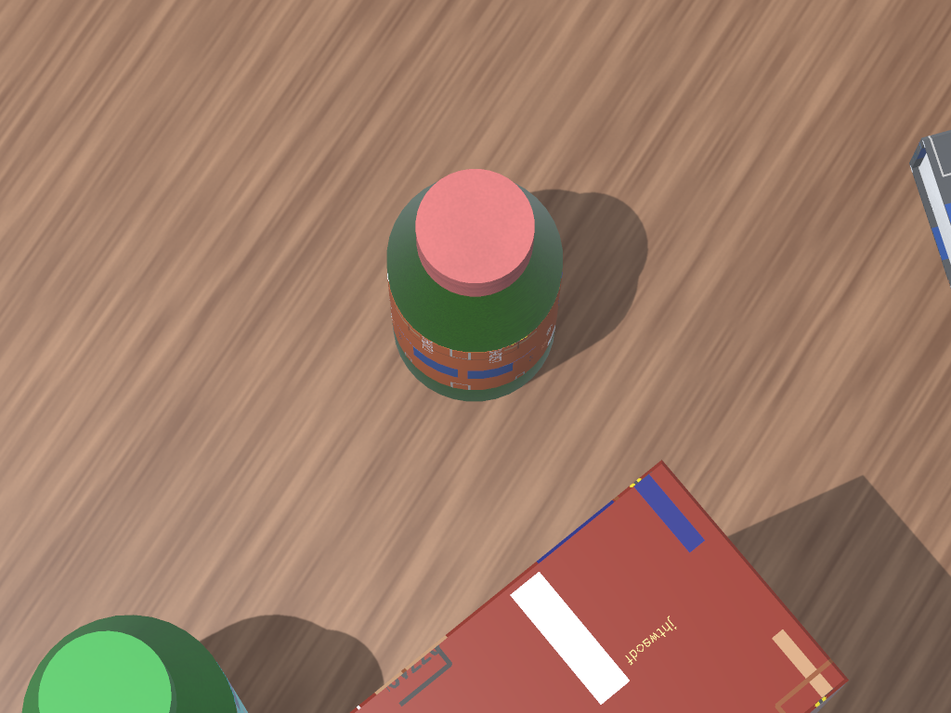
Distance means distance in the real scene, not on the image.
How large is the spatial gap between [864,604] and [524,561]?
0.095 m

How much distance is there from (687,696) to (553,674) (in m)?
0.029

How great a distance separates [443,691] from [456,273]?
13.6 centimetres

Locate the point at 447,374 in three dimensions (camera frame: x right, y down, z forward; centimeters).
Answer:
(-0.8, 0.5, 80.4)

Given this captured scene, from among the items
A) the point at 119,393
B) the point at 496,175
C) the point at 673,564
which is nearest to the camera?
the point at 673,564

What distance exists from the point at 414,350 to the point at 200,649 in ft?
0.413

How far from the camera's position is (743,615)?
642 millimetres

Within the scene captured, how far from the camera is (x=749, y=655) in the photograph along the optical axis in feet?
2.101

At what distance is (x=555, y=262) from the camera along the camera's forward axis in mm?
766

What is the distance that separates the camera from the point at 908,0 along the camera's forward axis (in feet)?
2.820

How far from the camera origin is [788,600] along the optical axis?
818 millimetres

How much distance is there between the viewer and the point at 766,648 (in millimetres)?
641

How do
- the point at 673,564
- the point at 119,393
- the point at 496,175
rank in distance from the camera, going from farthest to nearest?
the point at 119,393 > the point at 496,175 > the point at 673,564

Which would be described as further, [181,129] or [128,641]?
[181,129]

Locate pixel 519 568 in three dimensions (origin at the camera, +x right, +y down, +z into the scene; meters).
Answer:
(0.012, 0.059, 0.820)

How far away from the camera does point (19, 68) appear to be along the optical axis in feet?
2.802

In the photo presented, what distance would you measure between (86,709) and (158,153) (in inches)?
9.07

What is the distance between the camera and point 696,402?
2.727ft

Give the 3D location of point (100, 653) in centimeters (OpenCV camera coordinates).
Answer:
(-8.5, 6.7, 66.6)

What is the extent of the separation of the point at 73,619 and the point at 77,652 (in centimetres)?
15.1

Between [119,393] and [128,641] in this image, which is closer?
[128,641]

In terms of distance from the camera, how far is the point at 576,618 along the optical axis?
0.642 meters
